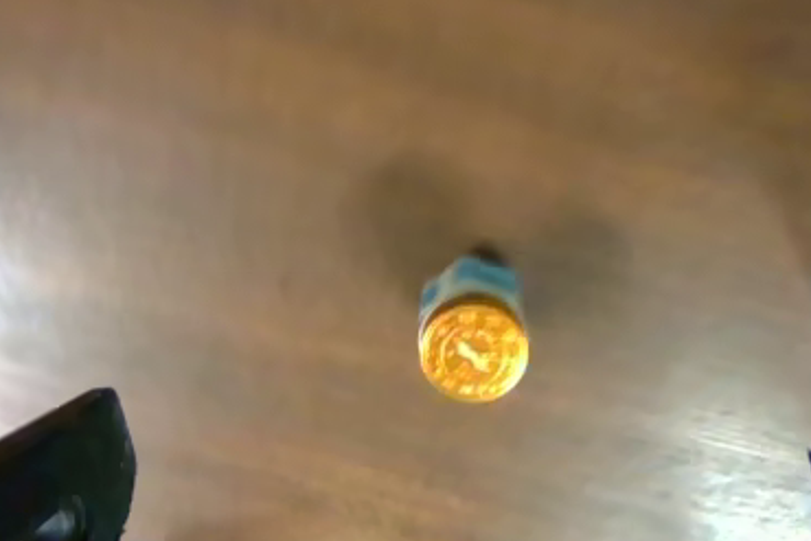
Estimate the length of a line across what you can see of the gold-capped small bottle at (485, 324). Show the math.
Actual size ≈ 3.6 cm
Endpoints: (421, 324), (522, 324)
Size in pixels = 522 - 421 = 101 px
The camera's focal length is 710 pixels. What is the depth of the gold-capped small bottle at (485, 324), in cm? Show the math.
Depth = focal length * actual size / size in pixels = 710 * 3.6 / 101 = 25.3 cm
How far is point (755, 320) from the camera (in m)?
0.312
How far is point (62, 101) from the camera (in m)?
0.283
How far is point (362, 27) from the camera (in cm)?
28.2
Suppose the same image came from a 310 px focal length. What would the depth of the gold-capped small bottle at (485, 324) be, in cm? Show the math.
Depth = focal length * actual size / size in pixels = 310 * 3.6 / 101 = 11.0 cm
